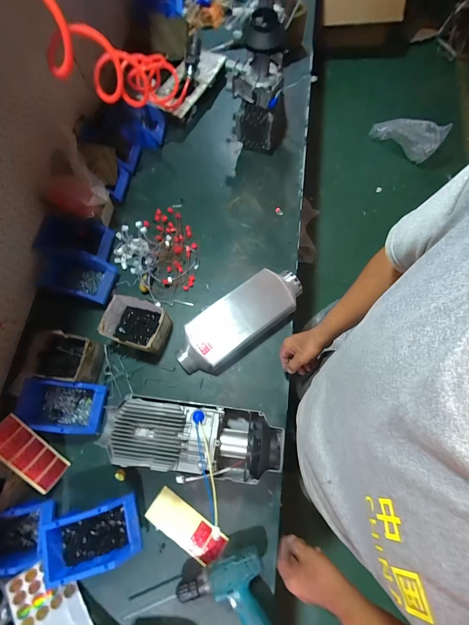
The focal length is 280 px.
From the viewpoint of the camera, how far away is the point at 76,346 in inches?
28.67

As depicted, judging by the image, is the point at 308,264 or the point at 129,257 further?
the point at 308,264

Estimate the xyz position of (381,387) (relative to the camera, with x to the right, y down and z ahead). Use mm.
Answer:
(125, 64, 234)

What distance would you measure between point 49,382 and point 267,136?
965 mm

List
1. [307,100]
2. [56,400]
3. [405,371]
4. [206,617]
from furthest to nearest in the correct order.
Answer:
[307,100]
[56,400]
[206,617]
[405,371]

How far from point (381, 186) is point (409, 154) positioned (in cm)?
28.5

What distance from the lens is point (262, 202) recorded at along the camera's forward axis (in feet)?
3.10

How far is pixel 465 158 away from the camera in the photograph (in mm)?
1842

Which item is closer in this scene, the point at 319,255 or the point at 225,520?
the point at 225,520

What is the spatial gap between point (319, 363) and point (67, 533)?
0.68 m

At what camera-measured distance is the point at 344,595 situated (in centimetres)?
39.4

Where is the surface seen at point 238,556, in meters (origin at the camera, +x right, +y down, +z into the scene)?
(0.008, 0.523, 0.581)

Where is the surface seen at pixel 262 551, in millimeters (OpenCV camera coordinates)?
(62, 522, 594)

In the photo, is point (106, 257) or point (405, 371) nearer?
point (405, 371)

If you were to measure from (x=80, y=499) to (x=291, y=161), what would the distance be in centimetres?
118.3

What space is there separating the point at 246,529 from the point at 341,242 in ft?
5.11

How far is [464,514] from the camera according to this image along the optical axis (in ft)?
0.51

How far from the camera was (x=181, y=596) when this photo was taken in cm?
55.9

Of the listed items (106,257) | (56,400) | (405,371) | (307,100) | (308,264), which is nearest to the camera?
(405,371)

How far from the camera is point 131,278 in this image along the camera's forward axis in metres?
0.84

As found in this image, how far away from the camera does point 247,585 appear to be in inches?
22.09

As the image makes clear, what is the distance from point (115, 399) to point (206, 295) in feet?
1.23

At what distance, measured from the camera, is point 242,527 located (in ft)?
2.05
